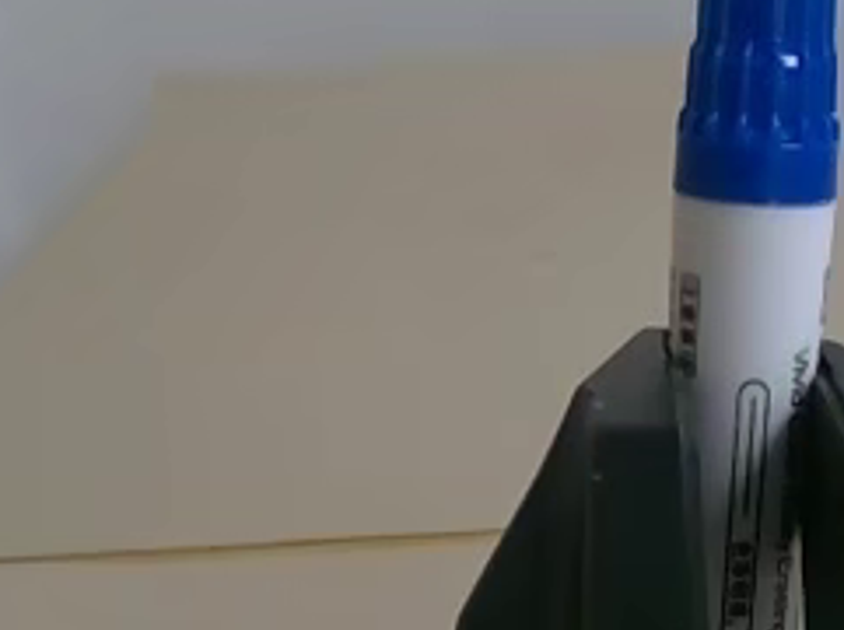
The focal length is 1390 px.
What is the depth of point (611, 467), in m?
0.105
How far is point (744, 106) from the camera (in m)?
0.114
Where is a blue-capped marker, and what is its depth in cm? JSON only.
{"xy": [758, 134], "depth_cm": 11.4}
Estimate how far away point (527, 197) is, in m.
0.643
